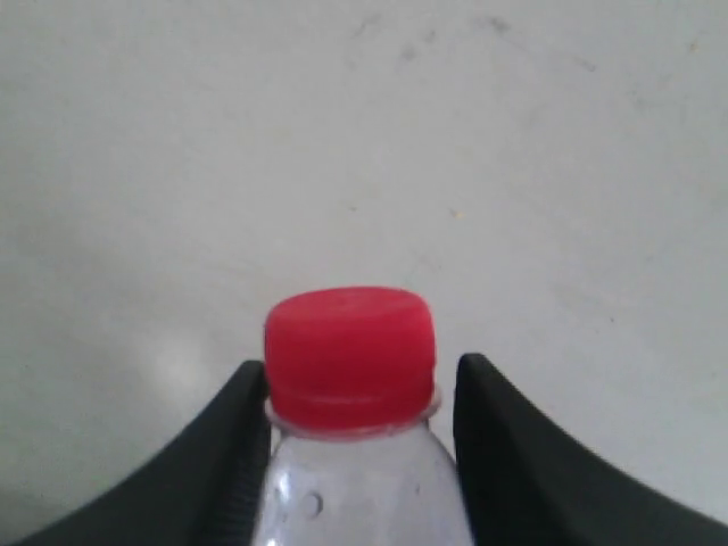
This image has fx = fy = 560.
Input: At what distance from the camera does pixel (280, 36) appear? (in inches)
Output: 5.9 in
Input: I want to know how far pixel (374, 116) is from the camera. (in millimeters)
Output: 158 mm
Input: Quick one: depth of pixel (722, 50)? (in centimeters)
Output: 18.6 cm
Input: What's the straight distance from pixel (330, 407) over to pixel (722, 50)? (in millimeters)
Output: 181 mm
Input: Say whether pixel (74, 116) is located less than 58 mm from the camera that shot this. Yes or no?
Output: No
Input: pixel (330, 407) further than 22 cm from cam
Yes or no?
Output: No
